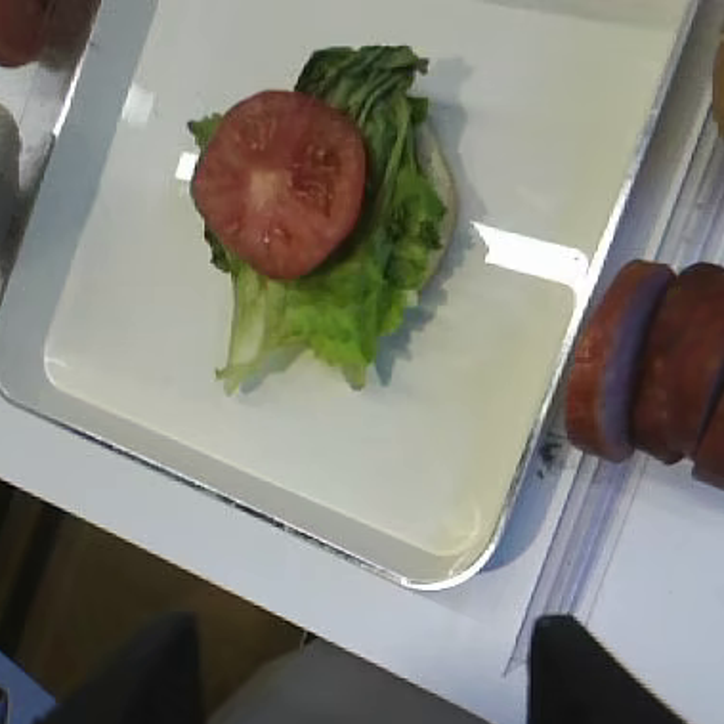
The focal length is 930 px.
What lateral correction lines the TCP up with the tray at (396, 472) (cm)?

1.3 to the right

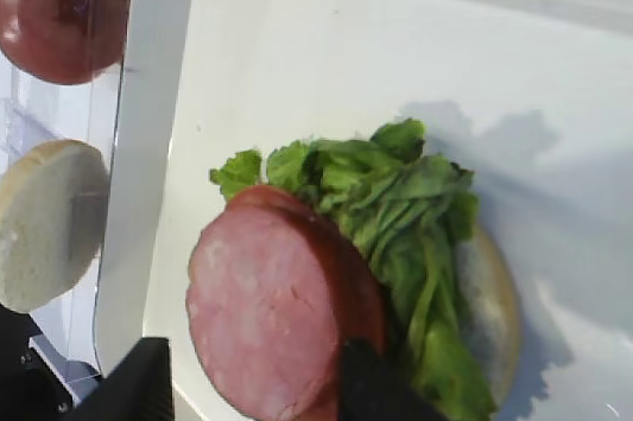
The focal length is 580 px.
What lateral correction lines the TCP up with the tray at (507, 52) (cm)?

6.6 to the right

